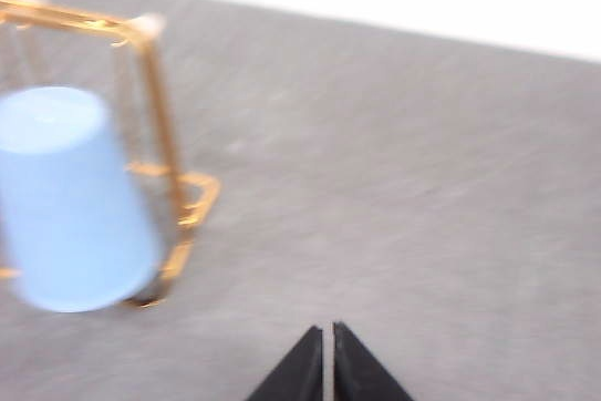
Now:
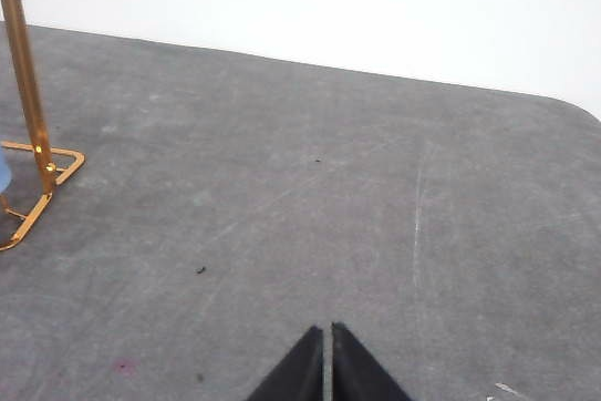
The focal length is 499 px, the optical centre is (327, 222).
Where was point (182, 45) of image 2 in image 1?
[303, 14]
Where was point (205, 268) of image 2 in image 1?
hidden
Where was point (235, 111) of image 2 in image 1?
[353, 117]
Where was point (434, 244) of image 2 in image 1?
[542, 317]
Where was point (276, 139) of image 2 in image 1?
[392, 158]
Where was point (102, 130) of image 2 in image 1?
[230, 148]
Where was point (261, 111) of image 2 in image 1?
[379, 116]
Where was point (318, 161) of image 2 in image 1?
[430, 191]
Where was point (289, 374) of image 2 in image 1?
on the gripper
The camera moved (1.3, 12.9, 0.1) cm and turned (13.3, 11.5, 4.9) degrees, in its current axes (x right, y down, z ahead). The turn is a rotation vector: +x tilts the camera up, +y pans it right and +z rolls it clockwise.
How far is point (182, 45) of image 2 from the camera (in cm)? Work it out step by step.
In image 1: (303, 14)
Lens distortion: small
With the camera's turn undone = (303, 14) rotated by (-13.3, -11.5, -4.9) degrees = (192, 143)
Shift in y = 143 - 45 = 98 px
Pixels from centre = 143 - 222 = -79 px
Depth = (focal length × move down - pixels from centre × move ahead) / shift = (499 × 12.9 - (-79) × 0.1) / 98 = (6437.1 - (-7.9)) / 98 = 6445 / 98 = 65.8 cm
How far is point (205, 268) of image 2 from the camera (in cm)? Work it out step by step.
In image 1: hidden, so can't triangulate
Estimated depth ≈ 31.0 cm
